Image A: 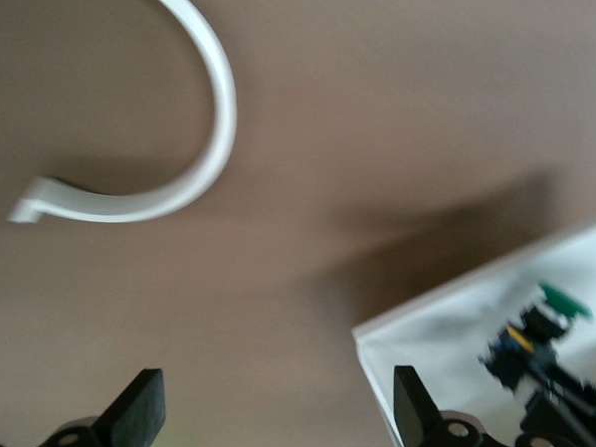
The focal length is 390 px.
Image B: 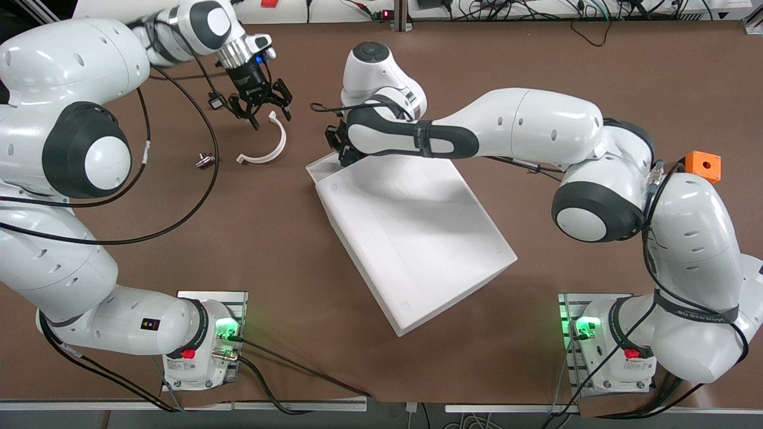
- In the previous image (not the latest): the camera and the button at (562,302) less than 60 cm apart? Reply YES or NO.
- YES.
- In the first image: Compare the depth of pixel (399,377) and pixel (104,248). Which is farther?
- Pixel (104,248).
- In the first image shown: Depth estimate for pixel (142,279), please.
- 32.8 cm.
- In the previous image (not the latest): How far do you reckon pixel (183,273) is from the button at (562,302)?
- 30.3 cm.
